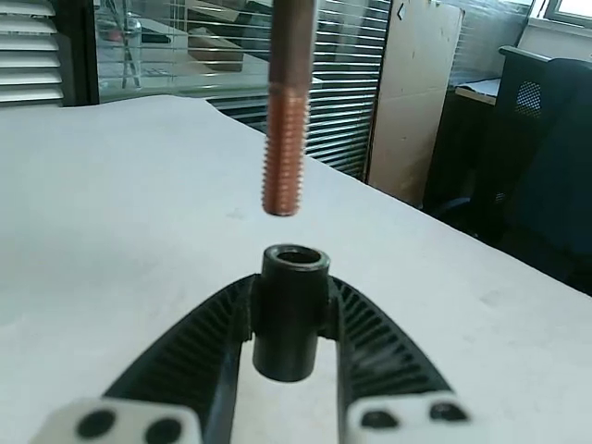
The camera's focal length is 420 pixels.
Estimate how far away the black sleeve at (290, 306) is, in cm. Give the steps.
Real size: about 4.3 cm
Opposite edges: (283, 381), (296, 245)
Size in the image = sqrt((296 - 283)^2 + (381 - 245)^2) = 137 px
Depth = focal length * real size / size in the image = 420 * 4.3 / 137 = 13.2 cm
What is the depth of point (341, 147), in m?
1.445
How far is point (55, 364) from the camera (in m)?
0.247
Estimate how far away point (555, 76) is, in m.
0.508
